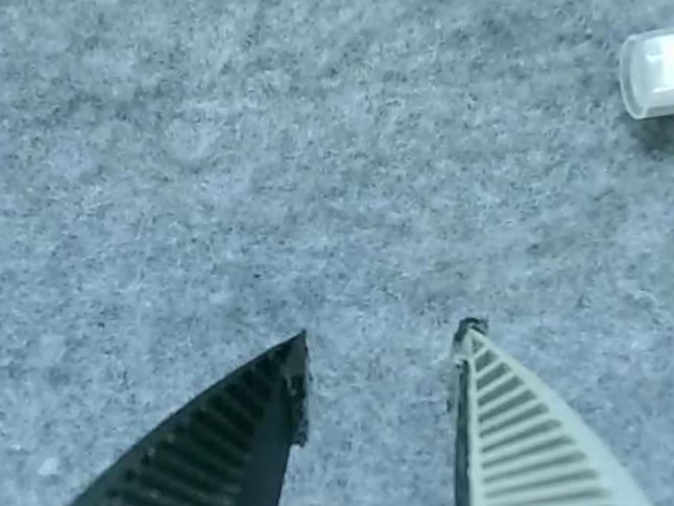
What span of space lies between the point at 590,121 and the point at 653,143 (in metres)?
0.01

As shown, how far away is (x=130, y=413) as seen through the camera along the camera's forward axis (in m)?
0.17

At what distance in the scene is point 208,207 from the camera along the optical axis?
0.17 metres

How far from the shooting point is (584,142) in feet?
0.52

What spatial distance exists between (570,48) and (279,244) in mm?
83

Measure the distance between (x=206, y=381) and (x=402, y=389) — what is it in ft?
0.16

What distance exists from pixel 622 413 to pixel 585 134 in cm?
6.5

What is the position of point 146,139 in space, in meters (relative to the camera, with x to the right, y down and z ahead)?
(-0.048, -0.029, 0.172)

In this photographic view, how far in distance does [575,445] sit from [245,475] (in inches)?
1.82

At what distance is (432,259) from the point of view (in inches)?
6.43

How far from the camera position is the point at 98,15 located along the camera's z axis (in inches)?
6.86

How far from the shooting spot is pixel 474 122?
163 mm

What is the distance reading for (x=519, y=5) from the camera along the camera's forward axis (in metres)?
0.16

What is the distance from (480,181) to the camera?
0.532 ft

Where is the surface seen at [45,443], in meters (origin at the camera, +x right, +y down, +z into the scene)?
(-0.075, 0.049, 0.175)

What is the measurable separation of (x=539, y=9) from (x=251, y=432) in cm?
11.8

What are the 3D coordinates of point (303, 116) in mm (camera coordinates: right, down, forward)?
(-8, -34, 167)

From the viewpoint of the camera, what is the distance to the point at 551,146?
0.16m
